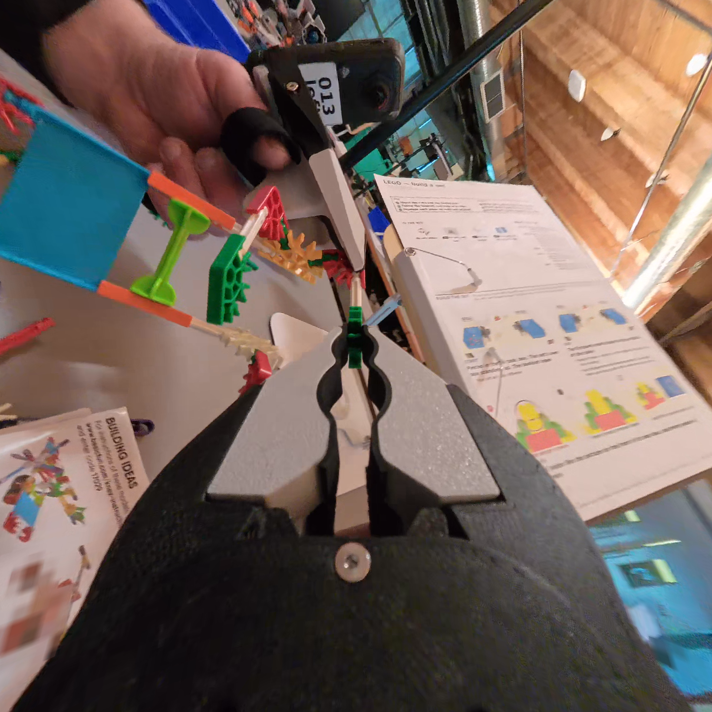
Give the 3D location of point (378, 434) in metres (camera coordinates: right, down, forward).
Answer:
(0.006, 0.020, 0.077)

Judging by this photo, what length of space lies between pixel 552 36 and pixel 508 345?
17.731ft

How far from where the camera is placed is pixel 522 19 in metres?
0.82

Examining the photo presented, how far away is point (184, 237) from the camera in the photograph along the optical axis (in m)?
0.15

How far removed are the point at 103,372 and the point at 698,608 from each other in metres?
6.20

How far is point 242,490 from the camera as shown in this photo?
0.06 meters

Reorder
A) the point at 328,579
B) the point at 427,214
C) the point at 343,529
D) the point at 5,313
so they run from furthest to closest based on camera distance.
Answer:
the point at 427,214 → the point at 343,529 → the point at 5,313 → the point at 328,579

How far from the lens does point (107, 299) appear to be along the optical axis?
21.1 centimetres

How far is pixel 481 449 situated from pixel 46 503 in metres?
0.18

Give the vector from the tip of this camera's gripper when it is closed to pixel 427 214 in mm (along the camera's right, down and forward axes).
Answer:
(92, -168, 235)

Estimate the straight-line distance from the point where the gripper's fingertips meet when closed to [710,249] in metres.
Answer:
4.49

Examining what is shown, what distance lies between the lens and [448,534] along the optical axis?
5.8 cm

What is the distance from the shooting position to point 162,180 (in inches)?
5.26

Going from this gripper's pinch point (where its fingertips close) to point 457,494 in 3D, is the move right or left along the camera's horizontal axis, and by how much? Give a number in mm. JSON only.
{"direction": "right", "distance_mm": 21}

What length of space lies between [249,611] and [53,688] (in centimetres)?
2.6

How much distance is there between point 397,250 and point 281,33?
70.4 centimetres

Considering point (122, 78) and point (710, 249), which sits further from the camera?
point (710, 249)

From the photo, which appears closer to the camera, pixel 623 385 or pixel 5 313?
pixel 5 313

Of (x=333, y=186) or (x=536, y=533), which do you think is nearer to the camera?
(x=536, y=533)

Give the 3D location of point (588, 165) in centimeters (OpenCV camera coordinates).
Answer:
(313.6, -257.1, 403.2)

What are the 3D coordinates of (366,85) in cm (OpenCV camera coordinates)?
(0.7, -19.4, 21.4)

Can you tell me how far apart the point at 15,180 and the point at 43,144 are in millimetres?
18

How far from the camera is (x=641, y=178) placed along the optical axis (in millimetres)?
3491

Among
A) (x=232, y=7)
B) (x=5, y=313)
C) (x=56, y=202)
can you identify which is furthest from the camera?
(x=232, y=7)

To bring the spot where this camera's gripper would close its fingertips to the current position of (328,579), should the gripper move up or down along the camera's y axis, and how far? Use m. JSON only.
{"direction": "down", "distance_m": 0.050}

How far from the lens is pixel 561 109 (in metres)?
4.33

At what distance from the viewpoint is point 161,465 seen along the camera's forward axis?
0.637 ft
